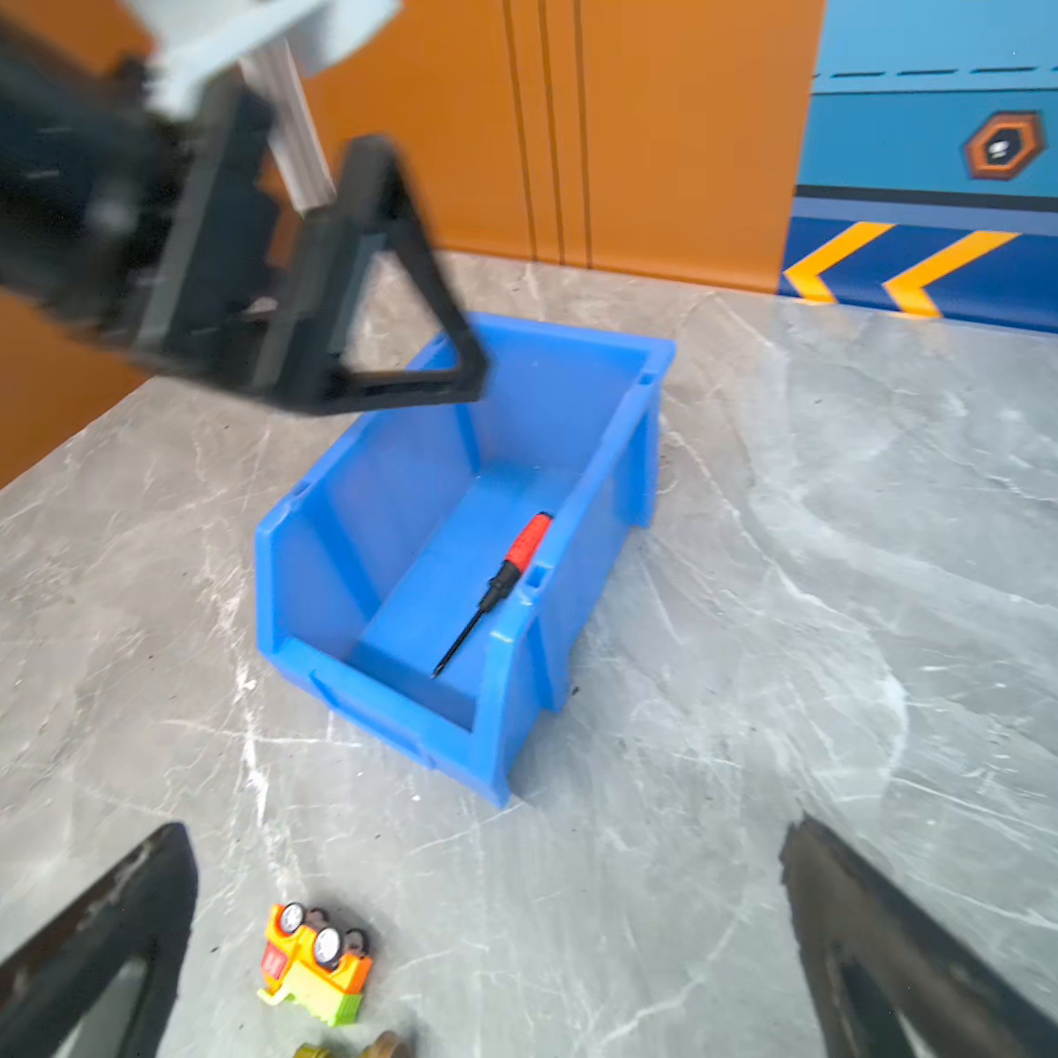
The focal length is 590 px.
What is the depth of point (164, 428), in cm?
59.2
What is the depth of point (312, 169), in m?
0.82
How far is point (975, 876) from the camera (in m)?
0.25
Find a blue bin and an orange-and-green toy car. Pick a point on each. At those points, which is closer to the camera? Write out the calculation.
Blue bin: at (382, 545), depth: about 38.3 cm
Orange-and-green toy car: at (317, 964), depth: about 25.2 cm
Depths: 25.2 < 38.3
Closer: orange-and-green toy car
